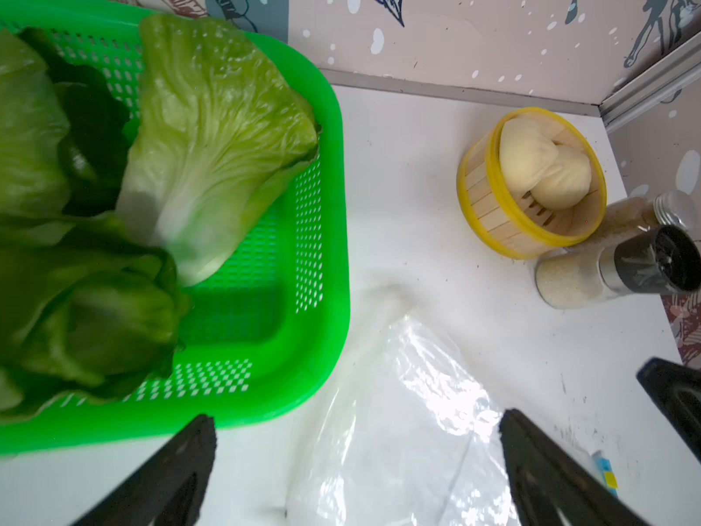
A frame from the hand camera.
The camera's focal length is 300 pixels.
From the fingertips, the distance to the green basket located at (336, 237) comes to fourteen centimetres.
